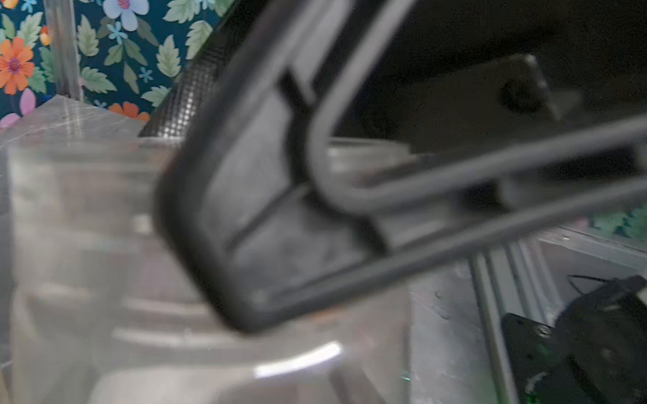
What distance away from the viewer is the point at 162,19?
1.854ft

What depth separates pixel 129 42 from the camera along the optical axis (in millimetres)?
591

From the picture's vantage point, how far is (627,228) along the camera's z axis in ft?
2.35

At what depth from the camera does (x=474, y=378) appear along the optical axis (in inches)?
19.05

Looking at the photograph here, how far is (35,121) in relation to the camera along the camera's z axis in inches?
21.84

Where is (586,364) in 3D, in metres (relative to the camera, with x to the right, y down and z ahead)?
(0.191, 0.112, 0.375)

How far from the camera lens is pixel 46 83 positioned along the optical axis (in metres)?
0.59

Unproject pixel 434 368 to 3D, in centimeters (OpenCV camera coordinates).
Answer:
(10.8, 16.1, 47.5)

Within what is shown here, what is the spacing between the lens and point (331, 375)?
0.239 feet

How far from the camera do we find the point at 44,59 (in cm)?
57.1

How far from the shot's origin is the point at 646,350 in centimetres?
34.6

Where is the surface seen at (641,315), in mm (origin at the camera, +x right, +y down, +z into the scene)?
(215, 71, 353)
